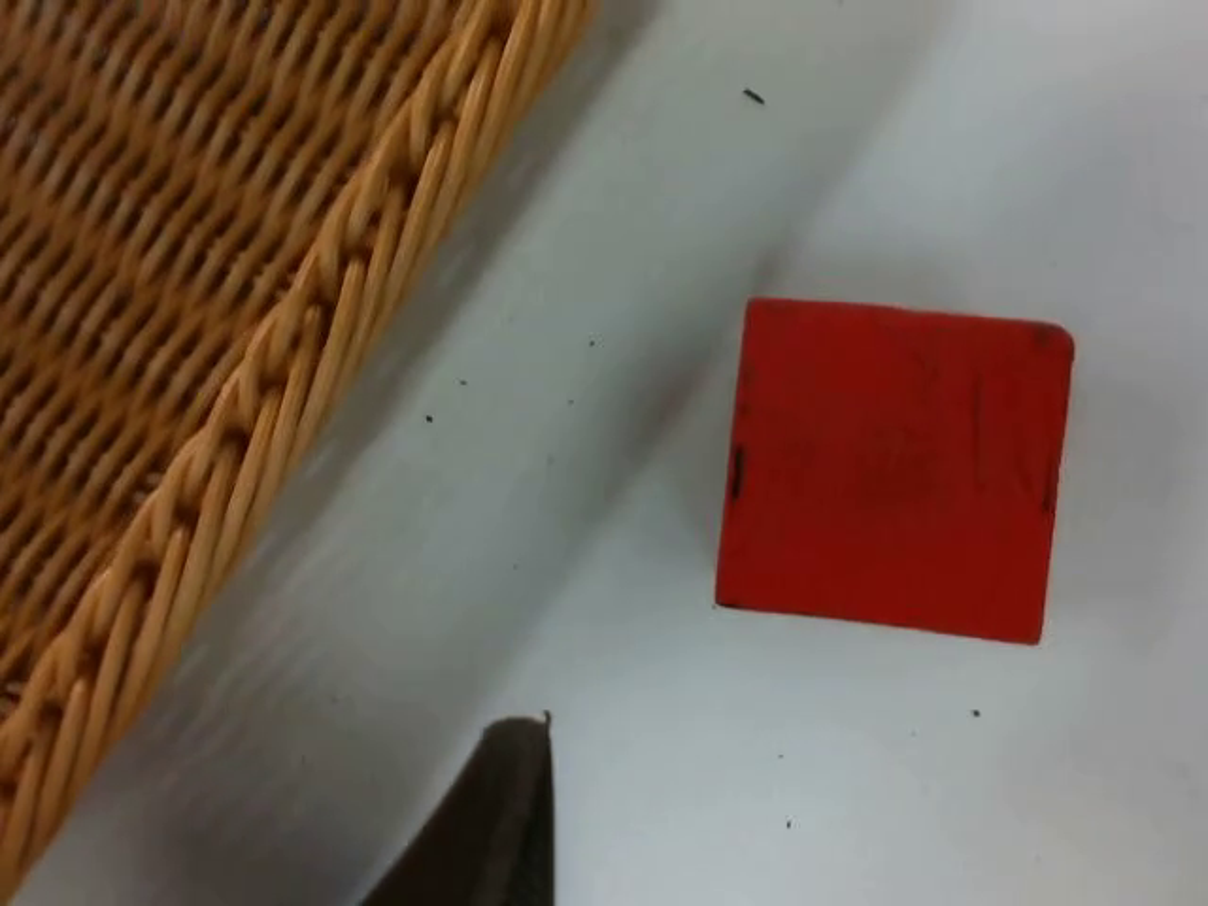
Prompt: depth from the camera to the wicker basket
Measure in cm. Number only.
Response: 17.2

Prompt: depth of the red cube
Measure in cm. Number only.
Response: 17.4

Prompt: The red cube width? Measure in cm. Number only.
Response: 4.8

